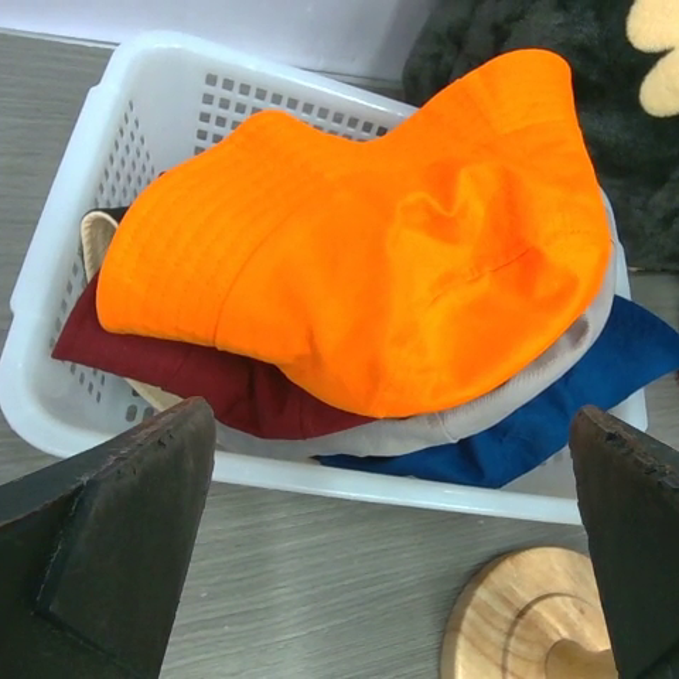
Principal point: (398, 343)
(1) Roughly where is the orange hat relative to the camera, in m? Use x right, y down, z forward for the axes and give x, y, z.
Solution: [-0.006, -0.034, 0.259]
